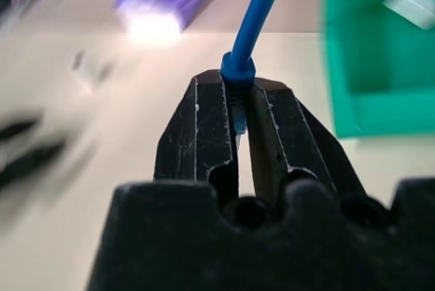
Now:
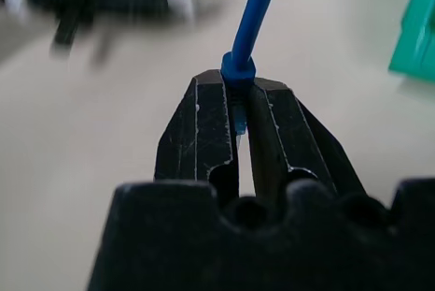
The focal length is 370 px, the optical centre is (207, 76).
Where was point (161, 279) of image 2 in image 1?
on the gripper
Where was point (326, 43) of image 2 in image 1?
hidden
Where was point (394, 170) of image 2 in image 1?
hidden
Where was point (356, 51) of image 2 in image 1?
hidden
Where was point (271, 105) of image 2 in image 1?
on the gripper
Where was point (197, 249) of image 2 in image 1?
on the gripper
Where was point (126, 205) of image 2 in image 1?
on the gripper
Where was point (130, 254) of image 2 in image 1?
on the gripper
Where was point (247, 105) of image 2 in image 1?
on the gripper
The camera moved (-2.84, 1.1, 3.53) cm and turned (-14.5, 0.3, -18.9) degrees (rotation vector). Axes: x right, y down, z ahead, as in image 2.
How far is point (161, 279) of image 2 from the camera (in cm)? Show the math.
Same point in image 1: it moves with the camera, so can't triangulate
Depth by eye ≈ 4.5 cm
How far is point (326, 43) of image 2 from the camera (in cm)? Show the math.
Same point in image 1: hidden, so can't triangulate
Depth by eye ≈ 24.8 cm
